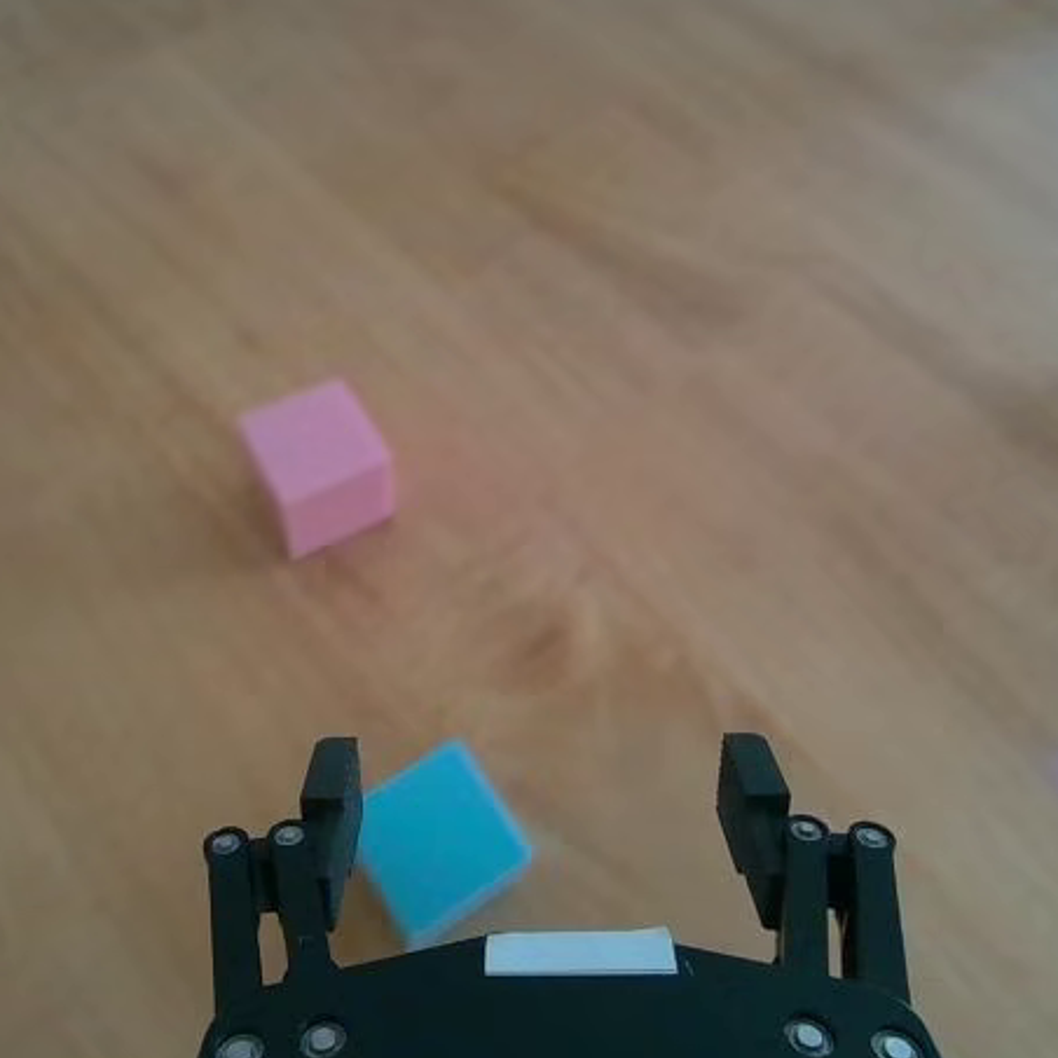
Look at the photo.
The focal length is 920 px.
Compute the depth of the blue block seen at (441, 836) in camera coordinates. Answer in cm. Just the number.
19.1

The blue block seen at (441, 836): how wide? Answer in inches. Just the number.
1.3

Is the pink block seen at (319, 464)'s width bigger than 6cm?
no

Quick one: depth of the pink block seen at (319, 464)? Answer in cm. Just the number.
23.4

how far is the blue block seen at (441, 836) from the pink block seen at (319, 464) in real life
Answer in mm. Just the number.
96

